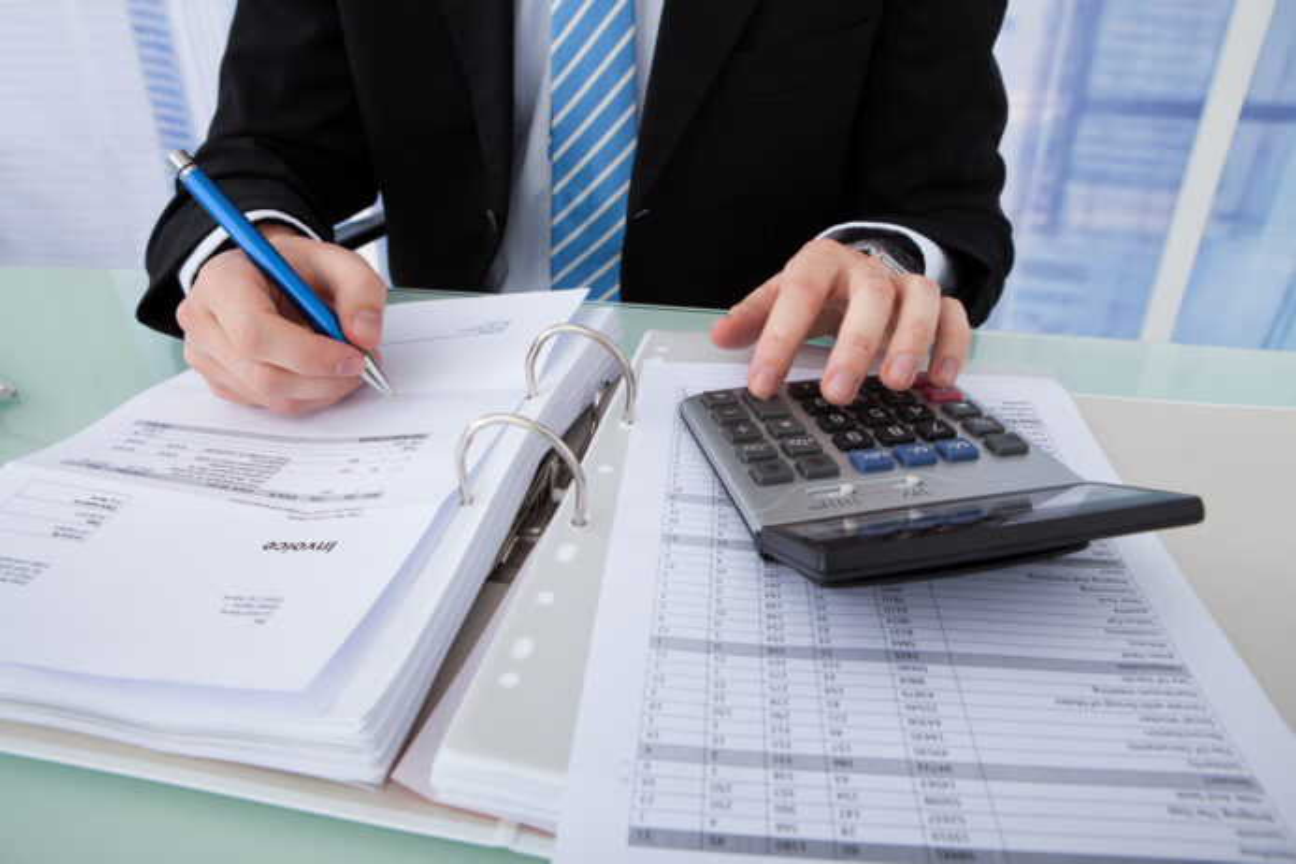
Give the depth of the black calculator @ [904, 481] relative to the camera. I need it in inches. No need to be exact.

11 in

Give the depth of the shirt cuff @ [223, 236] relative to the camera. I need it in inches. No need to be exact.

16 in

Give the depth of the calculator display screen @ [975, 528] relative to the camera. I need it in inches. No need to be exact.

9 in

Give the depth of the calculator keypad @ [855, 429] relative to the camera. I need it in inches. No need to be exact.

12 in

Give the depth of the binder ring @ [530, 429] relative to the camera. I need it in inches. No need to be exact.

10 in

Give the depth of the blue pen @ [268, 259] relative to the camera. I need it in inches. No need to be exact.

13 in

